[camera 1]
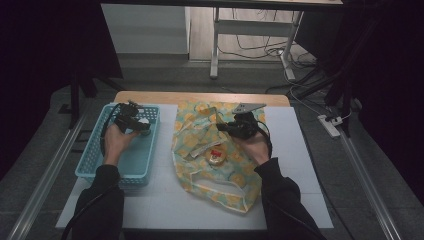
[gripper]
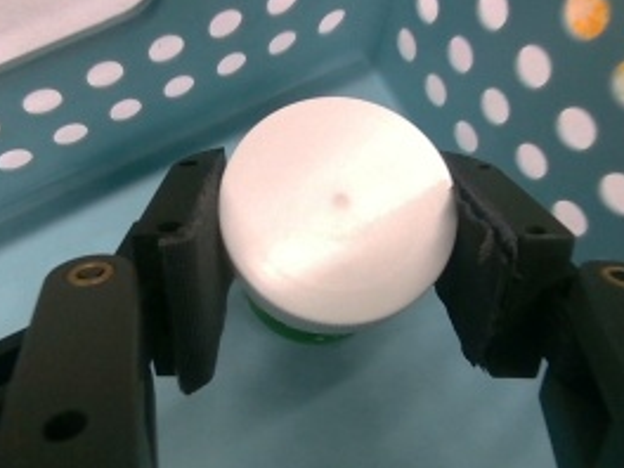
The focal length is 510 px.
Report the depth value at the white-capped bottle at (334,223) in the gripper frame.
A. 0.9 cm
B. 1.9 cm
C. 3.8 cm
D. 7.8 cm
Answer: D
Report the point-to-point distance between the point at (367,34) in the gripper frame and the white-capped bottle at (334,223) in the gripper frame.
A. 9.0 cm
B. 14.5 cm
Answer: A
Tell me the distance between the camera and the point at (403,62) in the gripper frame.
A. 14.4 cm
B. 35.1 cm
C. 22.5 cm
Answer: A
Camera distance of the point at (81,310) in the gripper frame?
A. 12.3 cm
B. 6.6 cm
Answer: B
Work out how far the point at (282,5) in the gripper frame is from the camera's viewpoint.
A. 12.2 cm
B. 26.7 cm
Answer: A
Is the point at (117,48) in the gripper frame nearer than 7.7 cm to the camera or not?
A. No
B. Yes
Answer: A
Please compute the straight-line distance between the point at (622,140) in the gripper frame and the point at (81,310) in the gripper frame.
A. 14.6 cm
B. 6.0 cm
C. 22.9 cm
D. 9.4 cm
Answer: D
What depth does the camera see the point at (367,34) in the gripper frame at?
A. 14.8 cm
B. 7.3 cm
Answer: A
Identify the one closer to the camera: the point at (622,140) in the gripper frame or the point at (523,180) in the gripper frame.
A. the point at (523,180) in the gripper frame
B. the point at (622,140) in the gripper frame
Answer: B
